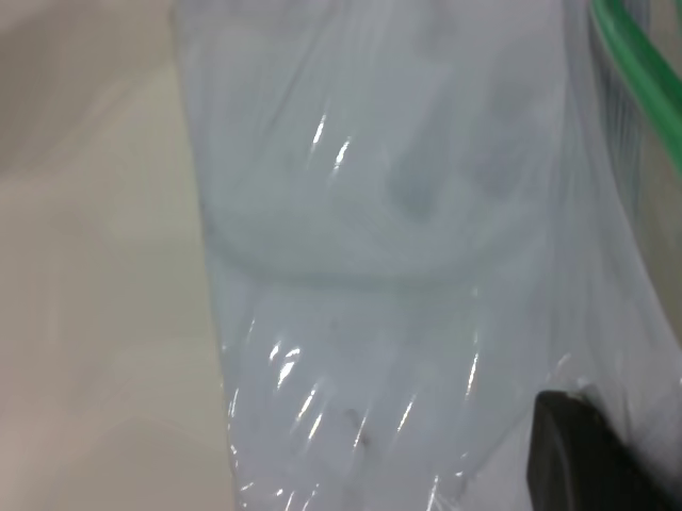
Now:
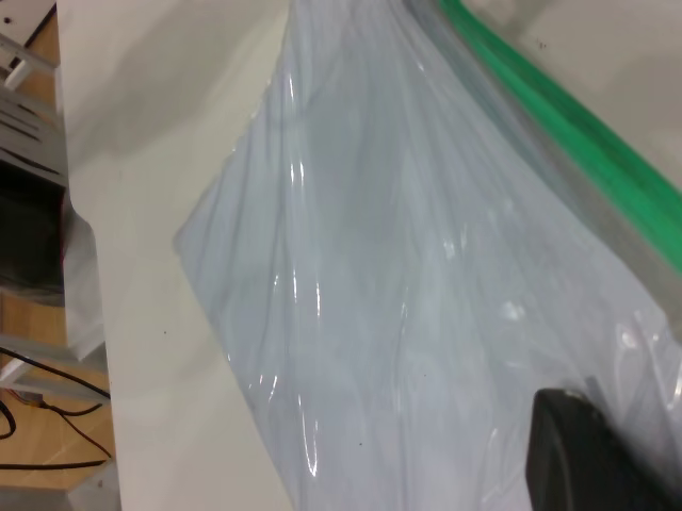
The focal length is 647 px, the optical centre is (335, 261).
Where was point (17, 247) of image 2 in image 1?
out of view
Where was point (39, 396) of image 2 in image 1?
out of view
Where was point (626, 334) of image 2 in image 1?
hidden
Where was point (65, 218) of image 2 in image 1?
out of view
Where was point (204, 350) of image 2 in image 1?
[86, 378]
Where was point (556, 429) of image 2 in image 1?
on the gripper
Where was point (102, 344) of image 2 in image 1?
out of view
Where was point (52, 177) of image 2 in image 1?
out of view
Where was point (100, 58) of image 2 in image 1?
out of view
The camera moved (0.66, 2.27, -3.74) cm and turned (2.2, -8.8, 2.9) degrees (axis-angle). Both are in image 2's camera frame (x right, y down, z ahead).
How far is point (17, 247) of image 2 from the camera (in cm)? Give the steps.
In image 1: out of view, so can't triangulate
Estimated depth ~ 100.7 cm
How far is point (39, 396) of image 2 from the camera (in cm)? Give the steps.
In image 1: out of view, so can't triangulate
Estimated depth ~ 111.5 cm
